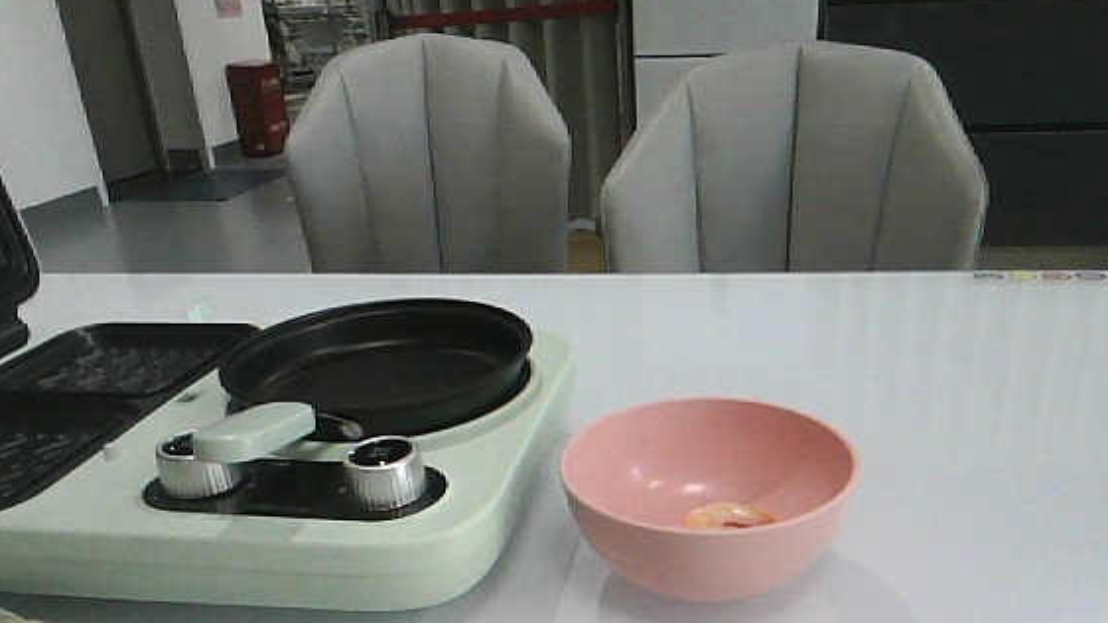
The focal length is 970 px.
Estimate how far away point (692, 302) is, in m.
0.821
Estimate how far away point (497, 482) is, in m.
0.420
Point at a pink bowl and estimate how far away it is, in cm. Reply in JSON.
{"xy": [647, 464], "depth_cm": 48.2}
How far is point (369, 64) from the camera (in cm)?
171.4
